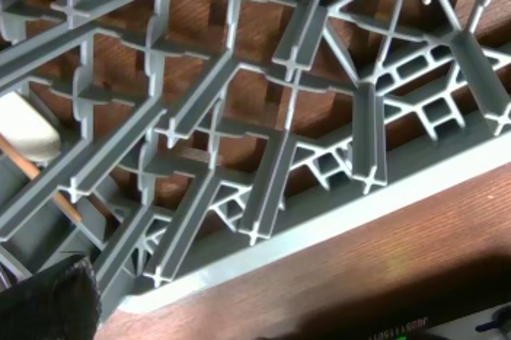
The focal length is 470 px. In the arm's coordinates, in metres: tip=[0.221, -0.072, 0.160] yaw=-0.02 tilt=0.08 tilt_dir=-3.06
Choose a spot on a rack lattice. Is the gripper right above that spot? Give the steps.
Rack lattice: at (294, 38)
Spot straight below the gripper: (348, 48)
Offset right in the picture ≈ -0.017 m
Offset up in the picture ≈ 0.023 m
Picture right, in the arm's axes = (cos(yaw), sin(yaw)) = (cos(-0.02), sin(-0.02)) = (1.000, -0.020)
Picture up, in the arm's axes = (-sin(yaw), cos(yaw)) = (0.020, 1.000)
Move = offset right × picture right + offset up × picture up = -0.017 × (1.000, -0.020) + 0.023 × (0.020, 1.000) = (-0.017, 0.023) m
New position = tip + move = (0.221, -0.072) + (-0.017, 0.023) = (0.204, -0.049) m
Distance to move = √((-0.017)² + 0.023²) = 0.029 m
Lined up (within 0.02 m)? 0.029 ≥ 0.02, so no
